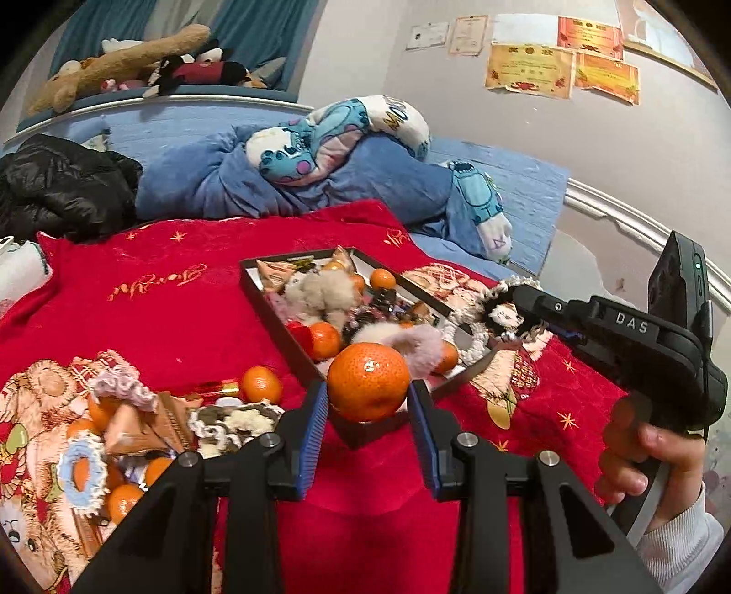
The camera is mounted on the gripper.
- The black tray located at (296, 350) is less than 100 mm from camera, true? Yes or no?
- no
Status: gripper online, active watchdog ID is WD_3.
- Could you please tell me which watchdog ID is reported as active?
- The active watchdog ID is WD_3.
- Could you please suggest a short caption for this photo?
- Gripper holding a tangerine over a red blanket
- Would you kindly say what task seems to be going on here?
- Moving fruit with a gripper
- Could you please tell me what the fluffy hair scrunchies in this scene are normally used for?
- They are normally used to tie back hair.
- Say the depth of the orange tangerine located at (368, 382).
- 114 mm
